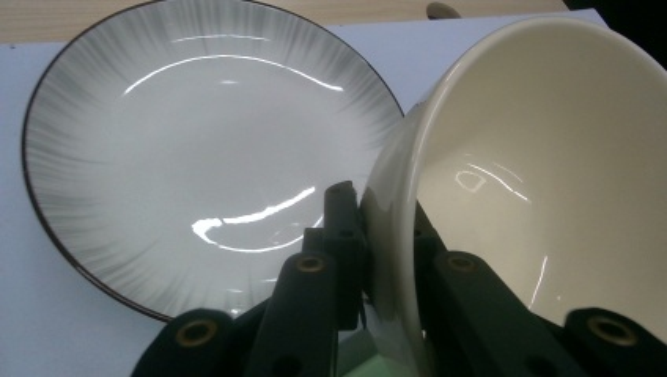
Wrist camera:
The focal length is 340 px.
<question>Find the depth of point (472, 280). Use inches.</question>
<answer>~2.5 in.</answer>
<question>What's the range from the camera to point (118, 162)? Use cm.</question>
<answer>~15.9 cm.</answer>
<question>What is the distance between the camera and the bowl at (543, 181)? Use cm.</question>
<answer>~13.3 cm.</answer>
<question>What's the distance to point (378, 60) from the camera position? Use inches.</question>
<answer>~10.1 in.</answer>
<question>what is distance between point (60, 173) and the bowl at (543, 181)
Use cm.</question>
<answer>~19.4 cm.</answer>
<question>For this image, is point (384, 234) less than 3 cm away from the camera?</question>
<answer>No.</answer>
